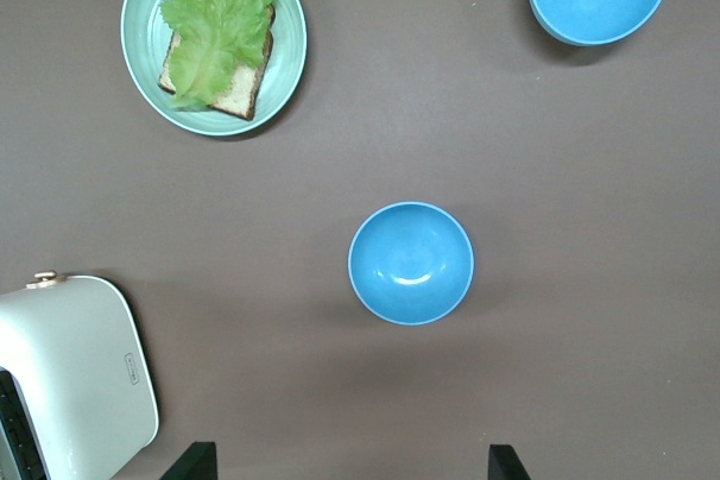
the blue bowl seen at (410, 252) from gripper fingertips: 38.1 centimetres
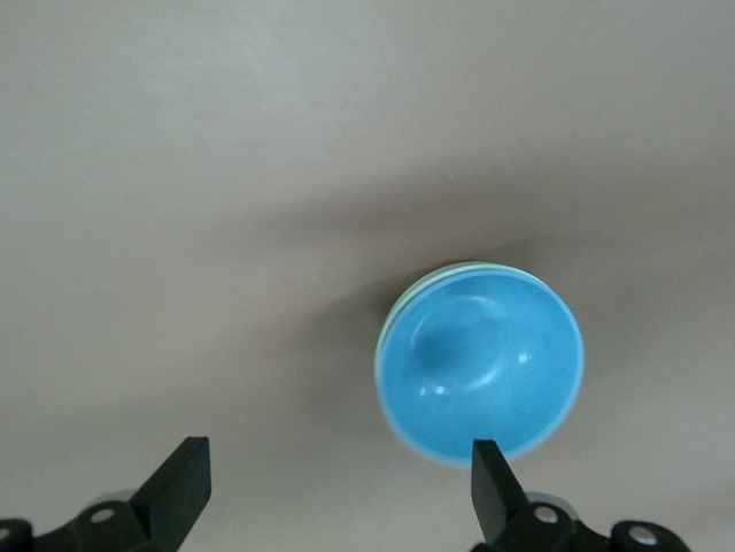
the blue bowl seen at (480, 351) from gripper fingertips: 19.5 centimetres
